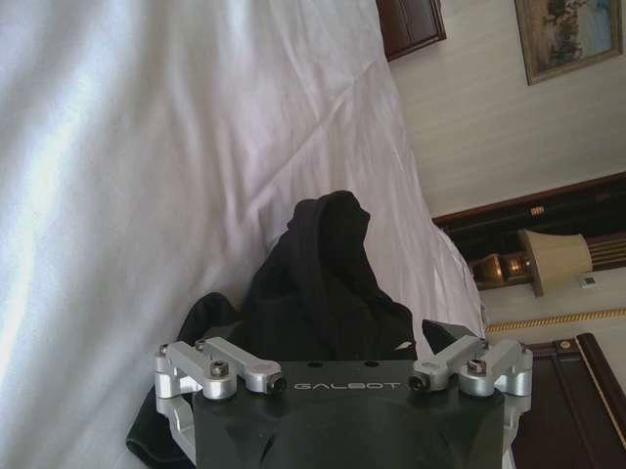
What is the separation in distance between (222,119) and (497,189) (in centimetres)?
367.8

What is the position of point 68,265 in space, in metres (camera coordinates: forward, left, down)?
(0.148, 0.095, 0.010)

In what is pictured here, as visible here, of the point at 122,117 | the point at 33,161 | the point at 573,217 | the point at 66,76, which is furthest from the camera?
the point at 573,217

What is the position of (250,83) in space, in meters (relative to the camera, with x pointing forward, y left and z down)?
(0.328, 0.054, -0.134)

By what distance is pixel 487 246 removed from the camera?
3530 mm

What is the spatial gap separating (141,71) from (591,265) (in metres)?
2.677

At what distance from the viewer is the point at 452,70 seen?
3060 millimetres

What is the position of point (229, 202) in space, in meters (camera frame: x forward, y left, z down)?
(0.257, 0.057, -0.024)

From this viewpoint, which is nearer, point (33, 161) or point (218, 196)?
point (33, 161)

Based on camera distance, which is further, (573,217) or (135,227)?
(573,217)

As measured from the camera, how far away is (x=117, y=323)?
0.161 meters

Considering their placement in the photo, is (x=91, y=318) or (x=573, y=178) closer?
(x=91, y=318)

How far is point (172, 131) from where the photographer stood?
0.220 m

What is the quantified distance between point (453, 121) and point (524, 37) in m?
0.760

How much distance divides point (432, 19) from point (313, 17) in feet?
7.688

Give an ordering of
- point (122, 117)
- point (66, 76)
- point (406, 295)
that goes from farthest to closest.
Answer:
point (406, 295), point (122, 117), point (66, 76)

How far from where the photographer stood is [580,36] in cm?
276.4

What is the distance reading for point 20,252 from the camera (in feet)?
0.440

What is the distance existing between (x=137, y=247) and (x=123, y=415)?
0.072 metres

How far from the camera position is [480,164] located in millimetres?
3411

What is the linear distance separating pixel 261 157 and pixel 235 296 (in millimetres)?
124

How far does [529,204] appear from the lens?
3.369 metres

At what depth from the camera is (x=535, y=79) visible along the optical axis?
2.967m
